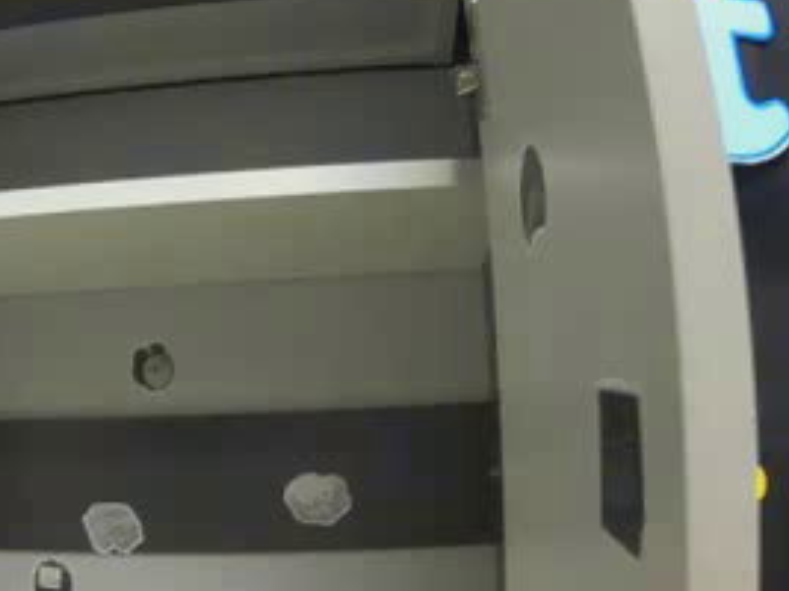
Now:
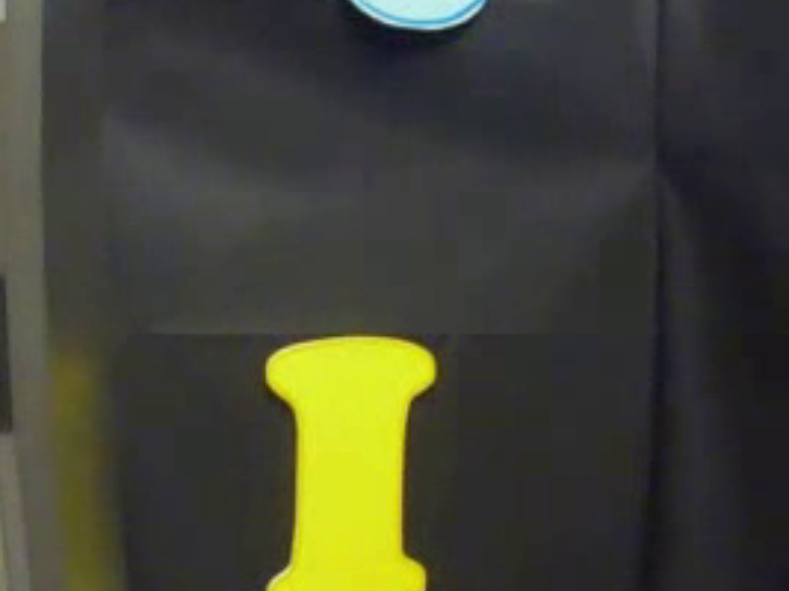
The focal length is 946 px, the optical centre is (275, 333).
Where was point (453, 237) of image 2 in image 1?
[780, 359]
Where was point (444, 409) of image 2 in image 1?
[776, 519]
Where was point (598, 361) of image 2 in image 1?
out of view
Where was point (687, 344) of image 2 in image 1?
out of view
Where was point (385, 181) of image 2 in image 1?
hidden
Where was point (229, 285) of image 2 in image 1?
hidden
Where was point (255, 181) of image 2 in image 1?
hidden
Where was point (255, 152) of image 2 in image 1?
hidden
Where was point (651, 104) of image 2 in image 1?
out of view
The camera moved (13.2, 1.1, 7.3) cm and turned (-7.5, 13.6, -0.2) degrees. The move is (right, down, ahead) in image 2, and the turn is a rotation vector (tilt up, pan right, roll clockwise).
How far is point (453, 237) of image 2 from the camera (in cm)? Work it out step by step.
Match in image 1: (780, 359)
Lens distortion: too large to triangulate
Depth ≈ 90.8 cm
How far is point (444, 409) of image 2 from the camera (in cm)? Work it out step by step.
Match in image 1: (776, 519)
Lens distortion: too large to triangulate
Depth ≈ 91.2 cm
